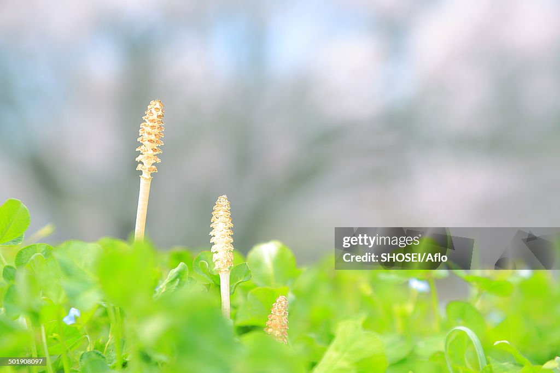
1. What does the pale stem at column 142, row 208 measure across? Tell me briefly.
Approximately 0.004 m.
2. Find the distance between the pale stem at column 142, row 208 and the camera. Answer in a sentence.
I'd estimate 0.302 m.
